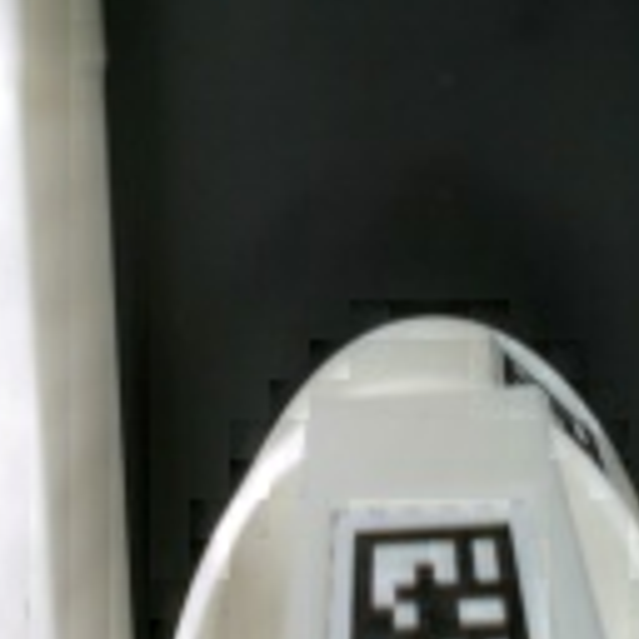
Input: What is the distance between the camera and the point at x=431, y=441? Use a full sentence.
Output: Relative to the camera, the point at x=431, y=441 sits at a depth of 10.3 cm.
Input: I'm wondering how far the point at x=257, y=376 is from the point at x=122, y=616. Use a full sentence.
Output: Going straight from the point at x=122, y=616 to the point at x=257, y=376 covers 4.0 cm.
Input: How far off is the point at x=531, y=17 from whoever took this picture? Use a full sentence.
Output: From the viewpoint of this photo, the point at x=531, y=17 is 14.9 cm away.
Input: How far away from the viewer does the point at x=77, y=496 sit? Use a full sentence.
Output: In this image, the depth of the point at x=77, y=496 is roughly 15.5 cm.
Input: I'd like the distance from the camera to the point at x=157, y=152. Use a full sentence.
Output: The z-distance from the camera to the point at x=157, y=152 is 16.6 cm.
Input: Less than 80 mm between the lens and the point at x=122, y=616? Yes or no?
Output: No
